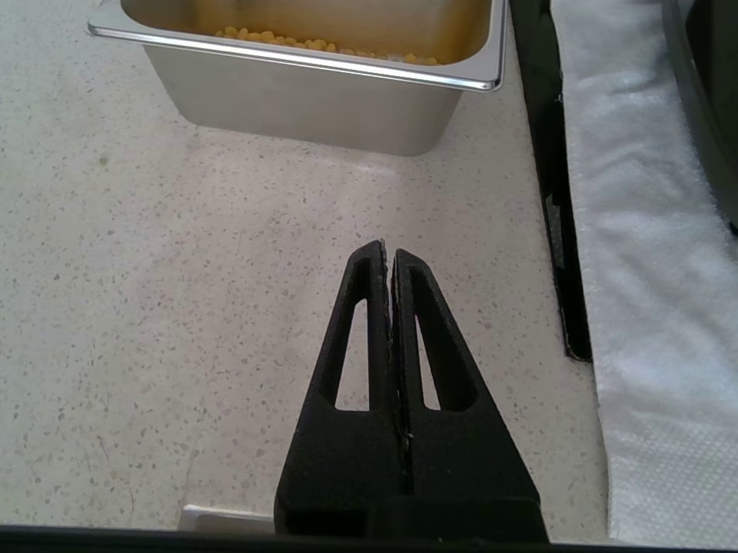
Give me the range from the camera to the steel tray located at column 301, row 100. Give it in mm. Digits only.
290
How far off is the spot at column 566, row 448 from whoever took this picture? Give it in mm. Digits only.
255
Length of the straight line joining the steel tray located at column 301, row 100 and the spot at column 536, row 346? Give it in mm. Digits only.
192
what is distance between the spot at column 473, row 315 and the spot at column 151, row 305
Give it in mm. Digits only.
183
how far away is the spot at column 174, row 234 from the spot at column 8, row 253
Give it in mm. Digits only.
100
What's the depth of the spot at column 8, row 253 in this frame? Give it in mm. Digits only.
285
Please tell me the depth of the spot at column 174, row 234 as seen from the camera. Give it in mm. Digits only.
294
